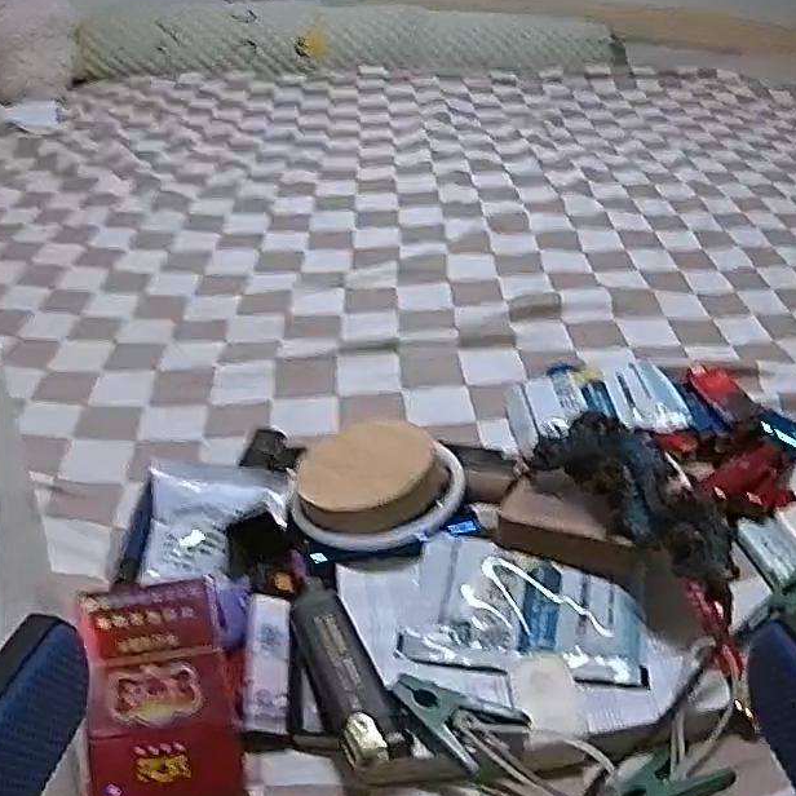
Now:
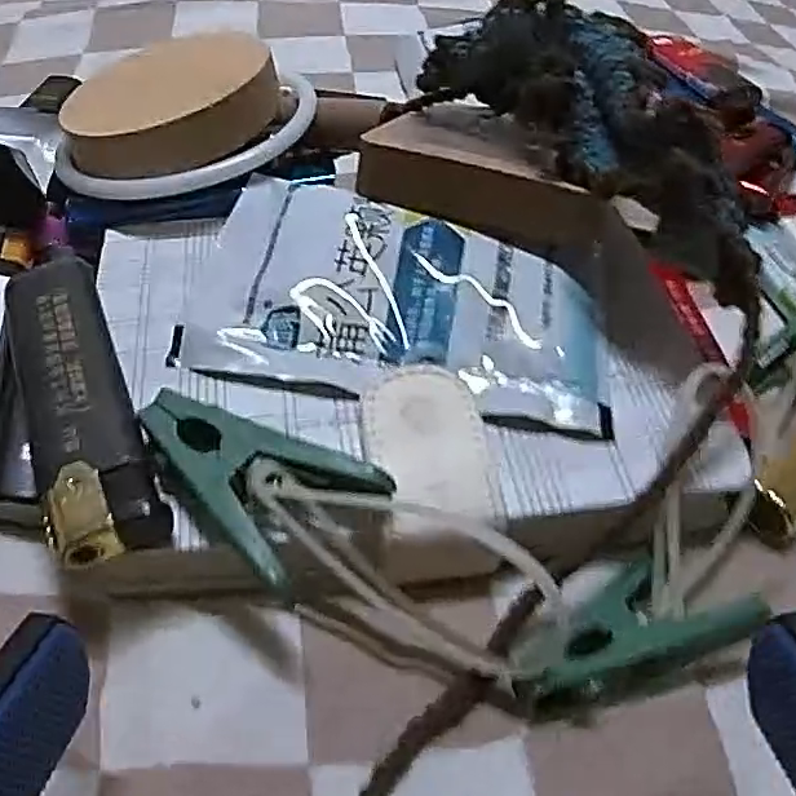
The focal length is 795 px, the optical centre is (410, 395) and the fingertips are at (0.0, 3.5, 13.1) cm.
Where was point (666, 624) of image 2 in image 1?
[677, 784]
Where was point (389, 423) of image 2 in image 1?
[524, 686]
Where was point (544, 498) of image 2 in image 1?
[609, 722]
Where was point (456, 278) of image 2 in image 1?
[558, 597]
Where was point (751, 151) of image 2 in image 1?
[758, 462]
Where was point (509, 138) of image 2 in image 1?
[585, 503]
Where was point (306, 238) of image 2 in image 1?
[469, 576]
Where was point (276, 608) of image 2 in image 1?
[467, 786]
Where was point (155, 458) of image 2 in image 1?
[401, 711]
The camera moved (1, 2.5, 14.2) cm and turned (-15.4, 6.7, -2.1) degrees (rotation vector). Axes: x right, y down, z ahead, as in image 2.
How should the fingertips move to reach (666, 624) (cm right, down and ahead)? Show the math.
Same point in image 1: (677, 784)
Lens distortion: too large to triangulate
Depth ≈ 14.3 cm
Right of the camera ≈ 4.9 cm
Down from the camera ≈ 4.4 cm
From the fingertips = (right, down, depth) - fingertips = (4.9, 4.4, 14.3) - (0.0, 3.5, 13.1) = (4.9, 0.9, 1.2) cm
Would the fingertips close on that exact spot? maybe
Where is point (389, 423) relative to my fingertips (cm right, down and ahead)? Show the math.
Same point in image 1: (524, 686)
Lens distortion: too large to triangulate
Depth ≈ 16.3 cm
Right of the camera = (x - centre x) * depth / focal length = (389 - 410) * 16.3 / 795 = -0.4 cm
Down from the camera = (y - centre y) * depth / focal length = (423 - 395) * 16.3 / 795 = 0.6 cm
From the fingertips = (right, down, depth) - fingertips = (-0.4, 0.6, 16.3) - (0.0, 3.5, 13.1) = (-0.4, -2.9, 3.2) cm
Would the fingertips close on that exact spot? no
